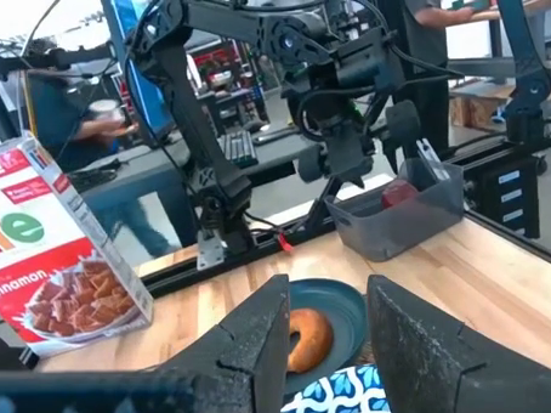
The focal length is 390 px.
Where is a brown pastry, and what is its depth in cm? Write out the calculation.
Location: (310, 323)
Endpoints: (309, 370), (311, 309)
Apparent span = sqrt((311 - 309)^2 + (370 - 309)^2) = 61 px
Physical span: about 7.3 cm
Distance from the camera = focal length * physical span / apparent span = 390 * 7.3 / 61 = 46.7 cm
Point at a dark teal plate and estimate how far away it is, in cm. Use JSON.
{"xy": [331, 296], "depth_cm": 51.1}
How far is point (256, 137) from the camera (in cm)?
140.9
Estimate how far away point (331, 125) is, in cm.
52.3
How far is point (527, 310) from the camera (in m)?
0.43
